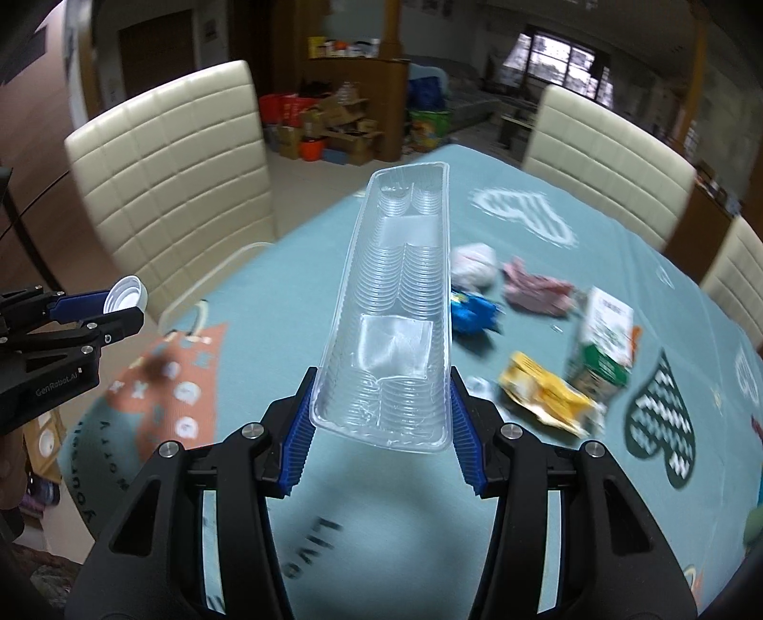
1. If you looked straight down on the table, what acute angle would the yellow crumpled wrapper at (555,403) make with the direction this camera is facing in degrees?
57
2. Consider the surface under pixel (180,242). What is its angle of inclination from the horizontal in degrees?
87
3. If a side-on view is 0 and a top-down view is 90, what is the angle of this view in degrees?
52
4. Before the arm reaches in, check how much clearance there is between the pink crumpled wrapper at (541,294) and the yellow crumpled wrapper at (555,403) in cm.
6.0
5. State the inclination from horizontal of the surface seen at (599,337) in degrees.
7
